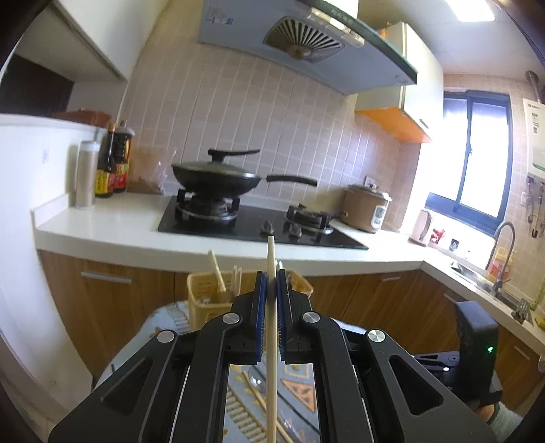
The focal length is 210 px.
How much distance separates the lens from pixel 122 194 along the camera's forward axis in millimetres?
662

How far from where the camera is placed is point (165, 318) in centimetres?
34.6

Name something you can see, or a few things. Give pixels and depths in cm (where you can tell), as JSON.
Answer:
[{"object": "black pan", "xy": [218, 177], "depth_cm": 56.0}, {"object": "pale wooden chopstick", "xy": [271, 327]}, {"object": "white counter", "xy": [136, 232], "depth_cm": 41.4}, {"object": "rice cooker", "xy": [366, 208], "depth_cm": 103.7}, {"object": "yellow utensil basket", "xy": [208, 303]}]

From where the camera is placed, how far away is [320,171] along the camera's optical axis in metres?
1.129

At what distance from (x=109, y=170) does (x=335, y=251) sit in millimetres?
808

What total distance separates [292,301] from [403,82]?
103.2 centimetres

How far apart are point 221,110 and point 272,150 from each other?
32.1 cm

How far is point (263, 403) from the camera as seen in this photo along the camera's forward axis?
0.747 feet

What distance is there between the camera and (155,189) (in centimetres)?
77.4

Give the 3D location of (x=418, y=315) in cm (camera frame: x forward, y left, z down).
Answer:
(79.5, -73.9, 45.1)

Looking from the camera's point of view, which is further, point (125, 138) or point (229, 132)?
point (229, 132)

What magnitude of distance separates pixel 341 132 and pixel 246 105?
57.2 cm

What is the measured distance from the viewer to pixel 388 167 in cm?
132.4

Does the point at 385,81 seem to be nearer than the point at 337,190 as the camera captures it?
Yes

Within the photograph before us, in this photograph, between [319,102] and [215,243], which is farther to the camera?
[319,102]

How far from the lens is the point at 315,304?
628 mm

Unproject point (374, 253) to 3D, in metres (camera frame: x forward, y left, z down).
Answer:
(0.724, -0.387, 0.104)

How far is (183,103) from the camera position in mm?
764
